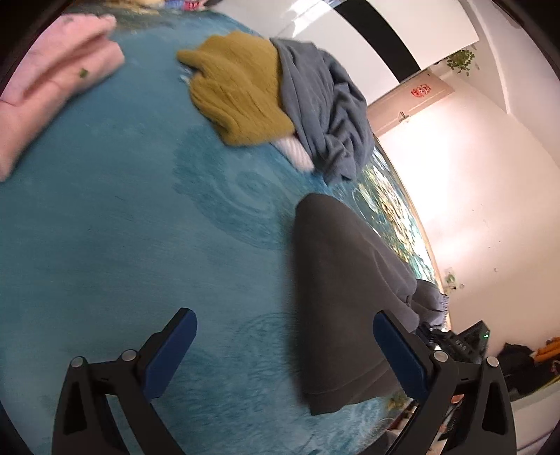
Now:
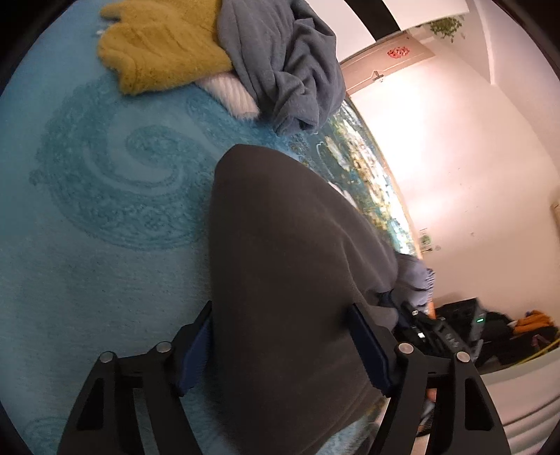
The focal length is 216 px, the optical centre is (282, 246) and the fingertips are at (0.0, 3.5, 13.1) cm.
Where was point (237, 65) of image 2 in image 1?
[298, 130]
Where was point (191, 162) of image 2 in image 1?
[277, 200]
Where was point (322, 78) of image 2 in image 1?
[357, 141]
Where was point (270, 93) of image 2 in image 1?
[322, 154]
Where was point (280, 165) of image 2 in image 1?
[336, 208]
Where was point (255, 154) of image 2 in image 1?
[321, 200]
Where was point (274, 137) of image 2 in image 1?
[323, 186]
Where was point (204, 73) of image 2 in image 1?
[277, 135]
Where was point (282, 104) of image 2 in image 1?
[331, 163]
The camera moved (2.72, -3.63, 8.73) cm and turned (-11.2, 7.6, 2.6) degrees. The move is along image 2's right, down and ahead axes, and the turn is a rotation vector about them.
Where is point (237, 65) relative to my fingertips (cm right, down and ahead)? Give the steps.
In image 1: (298, 130)
Lens distortion: too large to triangulate
Depth by eye ≈ 16.4 cm
Right of the camera ≈ -4.8 cm
Down from the camera ≈ -19.1 cm
Offset = (right, down, depth) − fingertips = (-4.8, -19.1, 16.4) − (0.0, 3.5, 13.1) = (-4.8, -22.6, 3.3) cm
If I closed now, would that point be between the fingertips? no
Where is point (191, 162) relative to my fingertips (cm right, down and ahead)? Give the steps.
In image 1: (277, 200)
Lens distortion: too large to triangulate
Depth by eye ≈ 14.2 cm
Right of the camera ≈ -6.8 cm
Down from the camera ≈ -6.3 cm
Offset = (right, down, depth) − fingertips = (-6.8, -6.3, 14.2) − (0.0, 3.5, 13.1) = (-6.8, -9.8, 1.1) cm
If I closed now, would that point be between the fingertips? no
